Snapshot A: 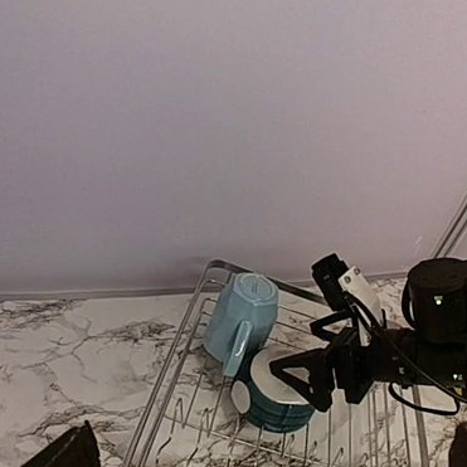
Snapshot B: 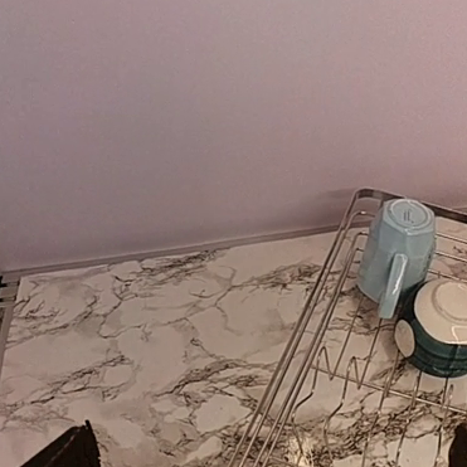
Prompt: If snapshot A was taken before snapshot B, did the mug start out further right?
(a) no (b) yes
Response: a

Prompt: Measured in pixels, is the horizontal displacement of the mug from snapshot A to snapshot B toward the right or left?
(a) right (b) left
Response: a

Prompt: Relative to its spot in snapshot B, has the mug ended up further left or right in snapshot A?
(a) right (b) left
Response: b

